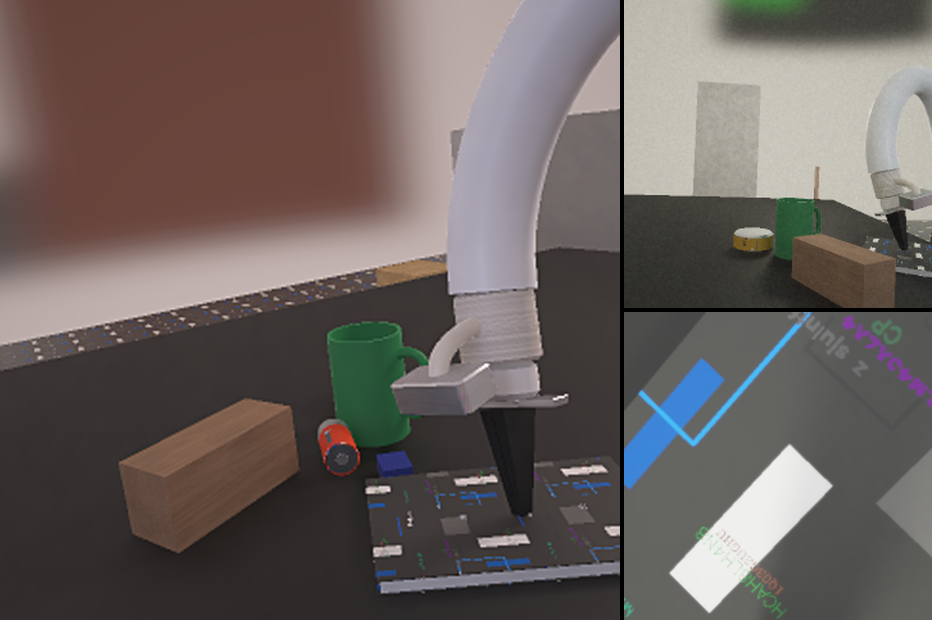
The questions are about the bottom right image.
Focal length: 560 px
Determine whether pixel (642, 322) is located at a distance greater than 170 millimetres from the camera. Reply YES or NO.

NO

From where this photo was taken, how far away is the book at (880, 532)?

101 millimetres

Camera distance of pixel (691, 571)?

108 millimetres

Checking: how far is pixel (630, 590) from my camera right now?

110 millimetres

How far off is pixel (778, 433) from whoever took this picture?

103 millimetres

What's the camera's distance to pixel (753, 417)?

104 millimetres

Estimate the camera's range to pixel (666, 433).

107 millimetres

What is the true 3D distance from pixel (666, 433) to the book at (880, 532)?

44 millimetres

